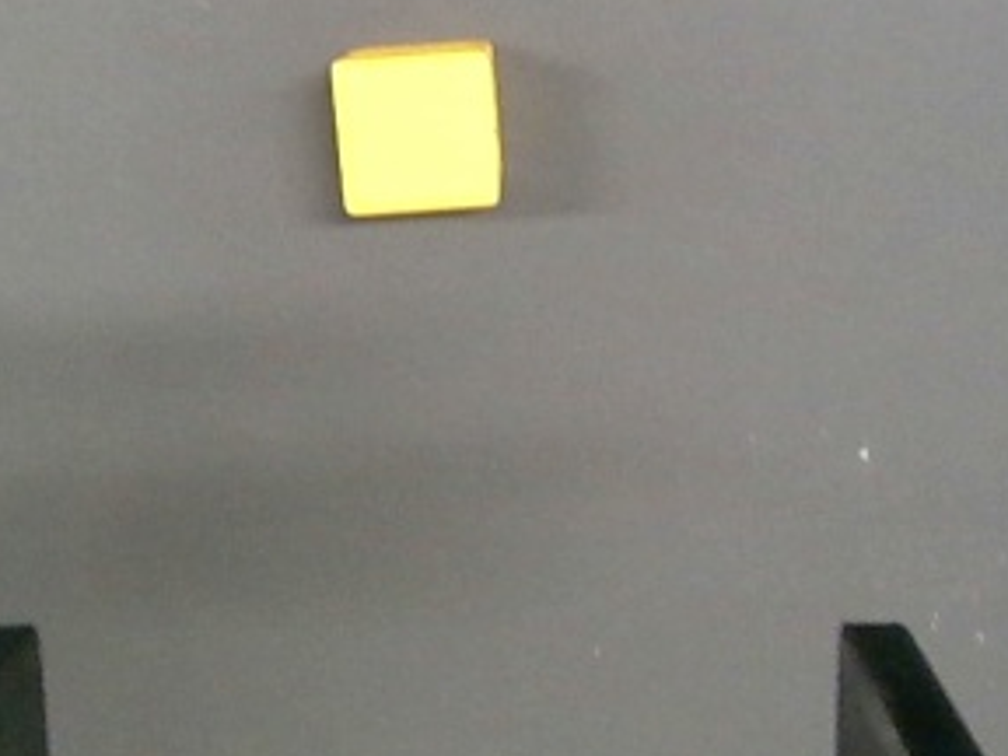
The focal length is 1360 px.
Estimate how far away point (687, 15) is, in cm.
47.3
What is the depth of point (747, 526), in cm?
50.4
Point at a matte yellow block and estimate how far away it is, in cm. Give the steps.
Location: (418, 110)
Opposite edges: (411, 48), (424, 212)
Size in the image = √((424 − 411)² + (212 − 48)²) = 165 px
True size ≈ 5.2 cm
Distance from the camera = focal length × true size ÷ size in the image = 1360 × 5.2 ÷ 165 = 42.9 cm
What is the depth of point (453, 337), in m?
0.493
